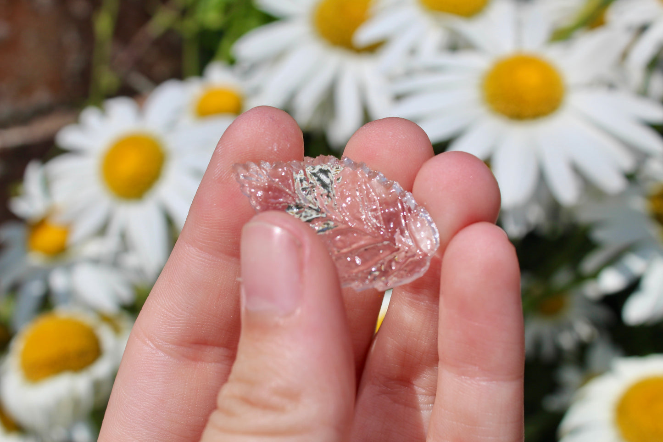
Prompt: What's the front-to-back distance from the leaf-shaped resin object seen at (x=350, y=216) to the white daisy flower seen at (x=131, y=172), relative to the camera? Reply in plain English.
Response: My estimate is 8.4 cm.

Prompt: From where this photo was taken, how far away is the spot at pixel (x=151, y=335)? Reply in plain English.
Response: The depth is 19.5 cm.

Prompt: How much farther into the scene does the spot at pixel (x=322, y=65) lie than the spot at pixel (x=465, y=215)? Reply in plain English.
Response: That's about 10.7 cm.

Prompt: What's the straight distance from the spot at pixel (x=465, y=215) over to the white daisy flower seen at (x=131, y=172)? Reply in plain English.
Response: ~13.1 cm

